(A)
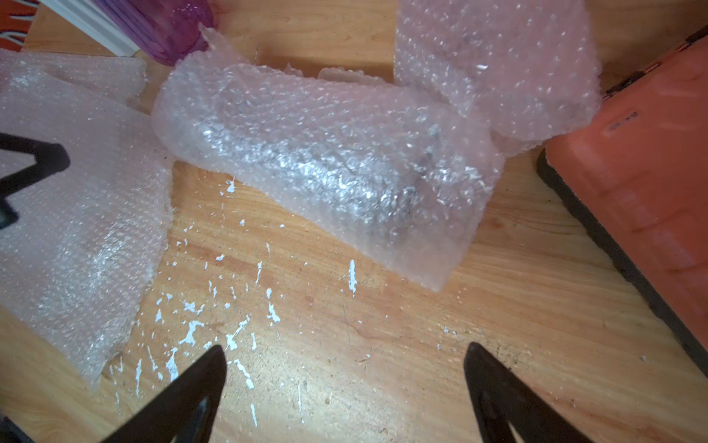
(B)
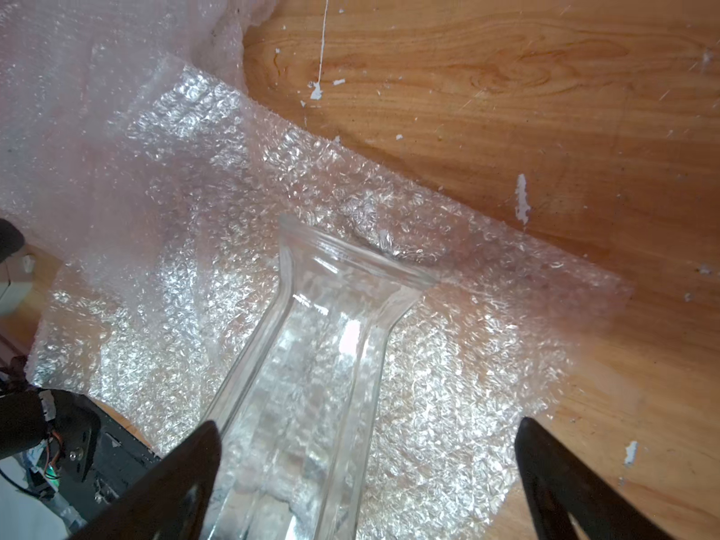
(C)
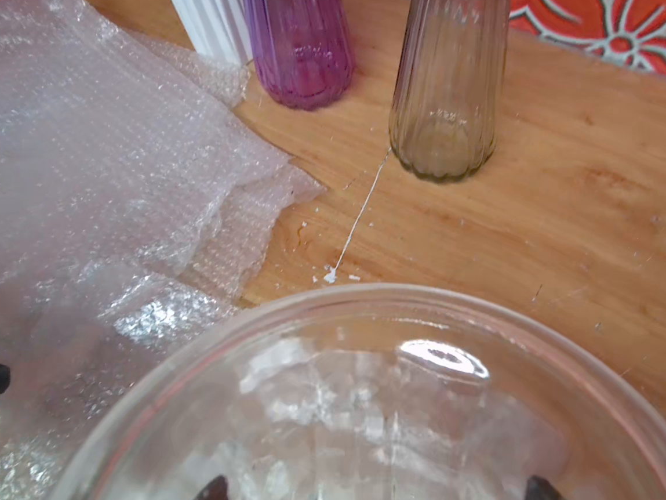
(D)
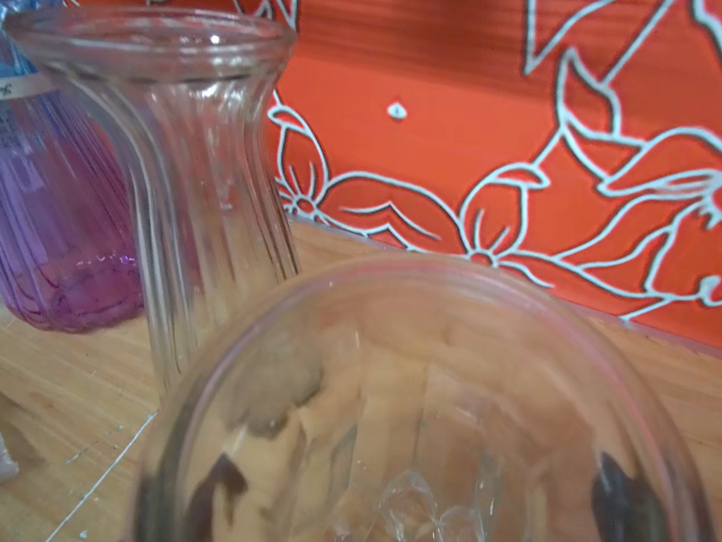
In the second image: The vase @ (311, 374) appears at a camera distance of 24.0 cm.
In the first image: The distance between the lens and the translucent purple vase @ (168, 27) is 32.1 cm.
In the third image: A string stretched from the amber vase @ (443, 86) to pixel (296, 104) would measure 18.2 cm.
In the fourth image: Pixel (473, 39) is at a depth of 31.6 cm.
